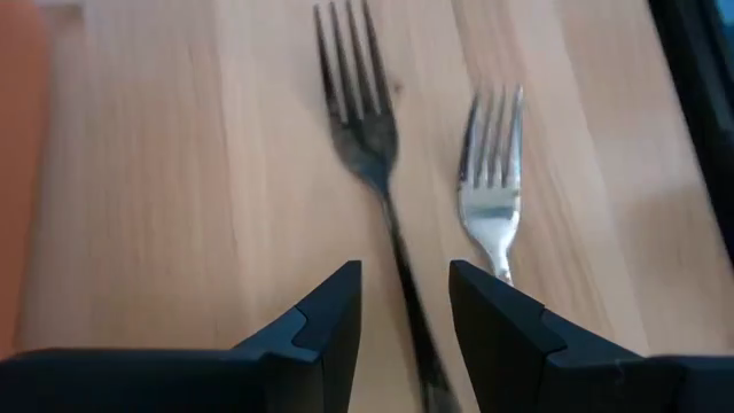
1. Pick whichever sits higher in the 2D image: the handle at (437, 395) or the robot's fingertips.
The robot's fingertips
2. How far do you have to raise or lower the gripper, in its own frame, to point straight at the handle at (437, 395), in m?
Down: 0.045 m
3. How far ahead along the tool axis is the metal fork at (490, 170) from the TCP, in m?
0.041 m
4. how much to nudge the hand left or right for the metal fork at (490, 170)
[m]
Right: 0.035 m
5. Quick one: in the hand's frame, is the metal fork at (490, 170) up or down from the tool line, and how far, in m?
Up: 0.021 m
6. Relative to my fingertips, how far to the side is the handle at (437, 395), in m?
Right: 0.012 m
